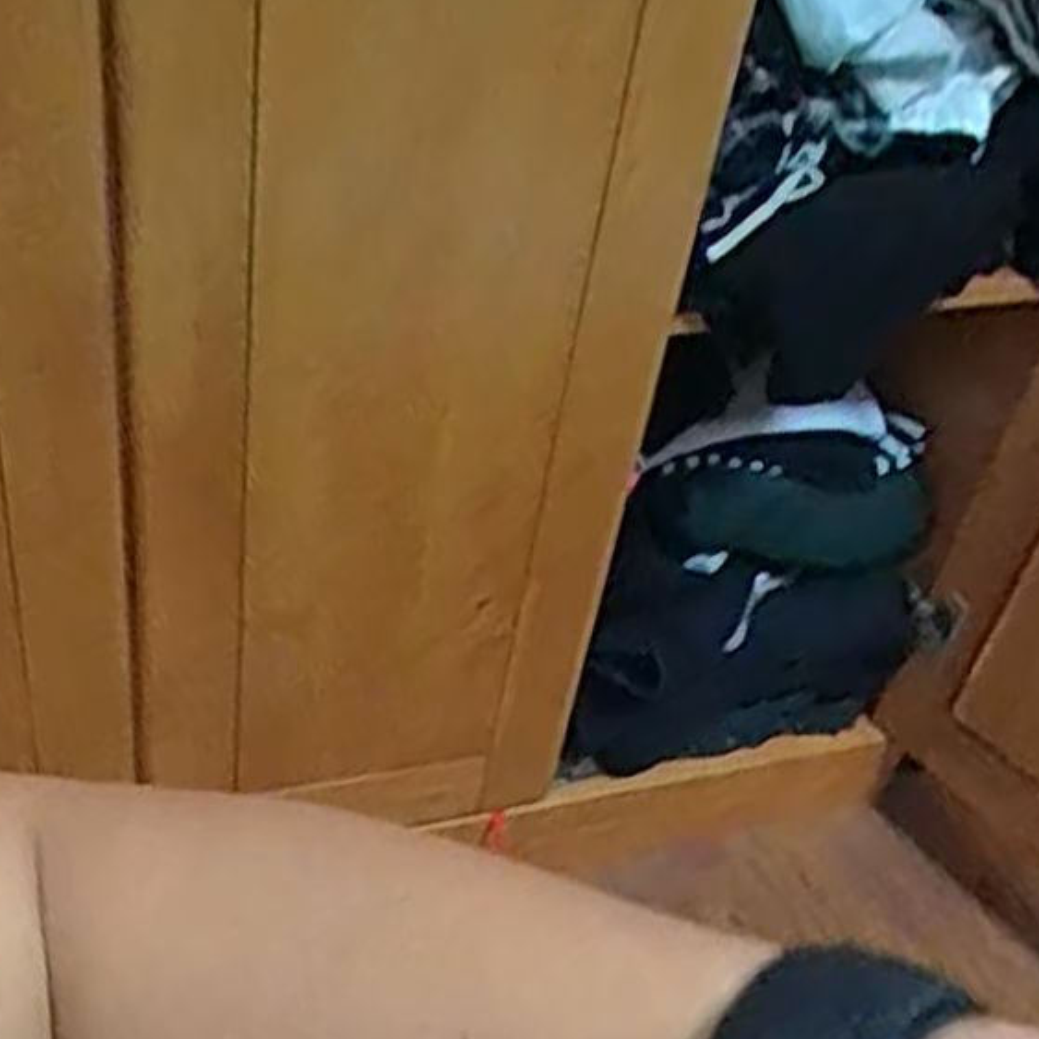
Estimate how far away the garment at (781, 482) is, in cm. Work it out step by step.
Edges: (633, 492), (926, 476)
Actual size ≈ 26.2 cm
Size in pixels = sqrt((926 - 633)^2 + (492 - 476)^2) = 293 px
Focal length ≈ 1360 px
Distance from the camera = focal length * actual size / size in pixels = 1360 * 26.2 / 293 = 121.6 cm
